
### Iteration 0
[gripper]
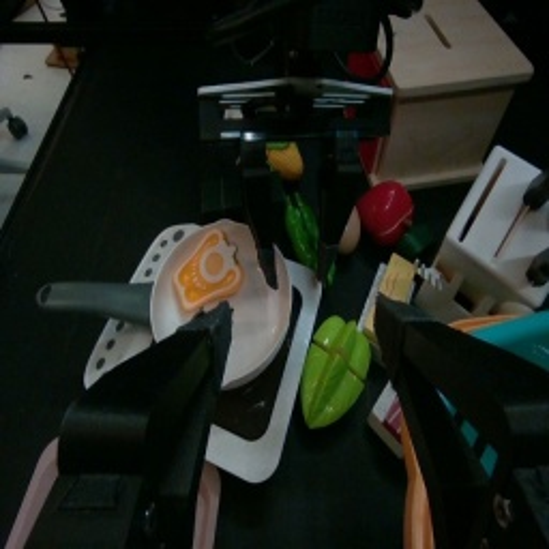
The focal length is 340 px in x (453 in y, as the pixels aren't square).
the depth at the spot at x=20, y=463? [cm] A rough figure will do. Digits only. 27
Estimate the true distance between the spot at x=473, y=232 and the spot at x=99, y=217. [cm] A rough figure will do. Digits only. 39
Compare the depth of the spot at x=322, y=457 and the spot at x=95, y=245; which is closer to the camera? spot at x=322, y=457
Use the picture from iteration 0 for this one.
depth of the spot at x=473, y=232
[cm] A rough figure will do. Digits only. 26
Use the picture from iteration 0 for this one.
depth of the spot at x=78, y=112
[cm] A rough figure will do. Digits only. 49

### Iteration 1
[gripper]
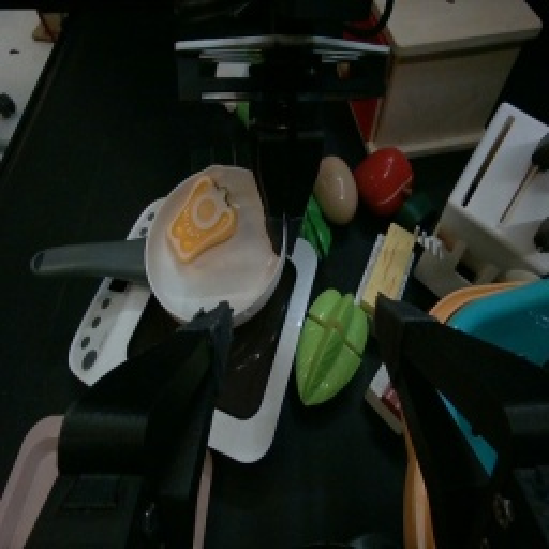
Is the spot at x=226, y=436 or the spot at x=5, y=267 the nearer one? spot at x=226, y=436
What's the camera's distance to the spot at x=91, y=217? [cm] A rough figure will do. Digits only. 36
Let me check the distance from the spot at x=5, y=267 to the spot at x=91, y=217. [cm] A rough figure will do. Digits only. 9
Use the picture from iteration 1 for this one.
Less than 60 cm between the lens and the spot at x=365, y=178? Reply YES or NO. YES
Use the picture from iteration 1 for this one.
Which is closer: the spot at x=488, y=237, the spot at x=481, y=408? spot at x=481, y=408
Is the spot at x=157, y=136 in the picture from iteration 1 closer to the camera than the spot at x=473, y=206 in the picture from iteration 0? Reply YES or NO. NO
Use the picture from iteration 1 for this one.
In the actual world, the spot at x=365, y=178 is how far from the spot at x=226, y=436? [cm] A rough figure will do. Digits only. 23
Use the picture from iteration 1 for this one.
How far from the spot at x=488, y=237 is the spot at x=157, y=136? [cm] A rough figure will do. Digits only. 37
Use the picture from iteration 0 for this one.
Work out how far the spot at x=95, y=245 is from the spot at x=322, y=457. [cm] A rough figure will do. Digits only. 29
